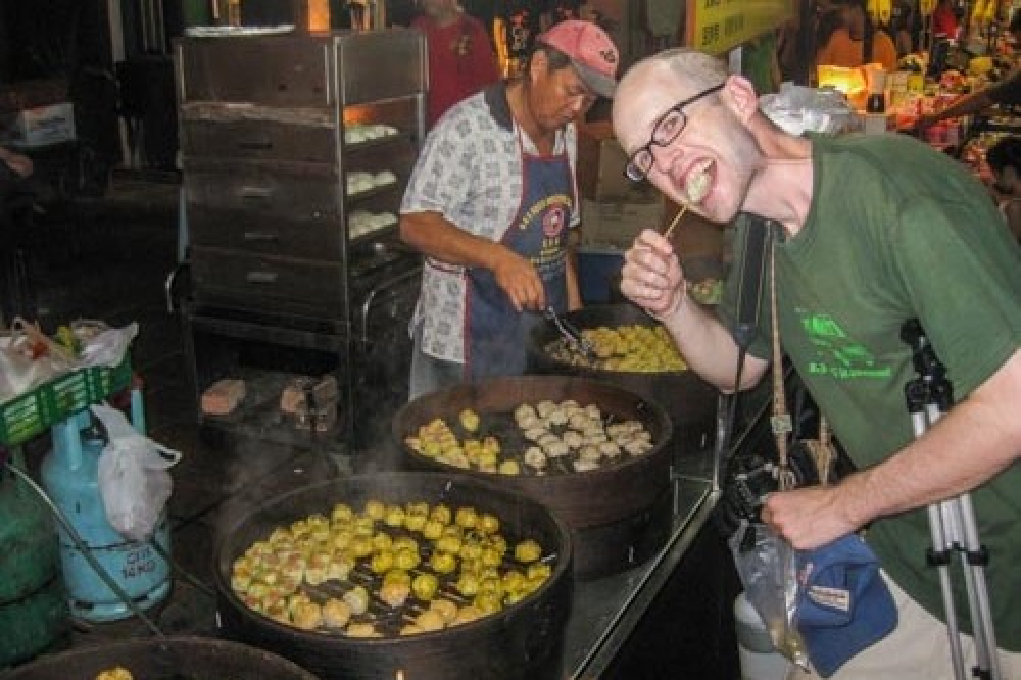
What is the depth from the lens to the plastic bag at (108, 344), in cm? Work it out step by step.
Opposite edges: (80, 348), (137, 335)
Physical size parallel to the image plane ≈ 27.3 cm
Size in pixels = √((137 - 80)² + (348 - 335)²) = 58 px
Focal length ≈ 990 px
Depth = focal length × physical size / size in pixels = 990 × 27.3 / 58 = 466.0 cm
